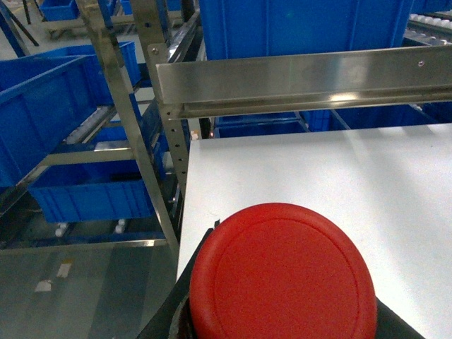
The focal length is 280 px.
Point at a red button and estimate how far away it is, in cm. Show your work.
Position in the image: (282, 271)
Edge pixels: (192, 270), (369, 270)
Size in the image = 369 - 192 = 177 px
Actual size: about 4.0 cm
Distance from the camera = focal length * actual size / size in the image = 280 * 4.0 / 177 = 6.3 cm
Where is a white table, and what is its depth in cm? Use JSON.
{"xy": [339, 169], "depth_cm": 52.5}
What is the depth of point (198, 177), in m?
0.535
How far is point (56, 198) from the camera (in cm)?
101.6
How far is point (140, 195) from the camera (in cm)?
101.1
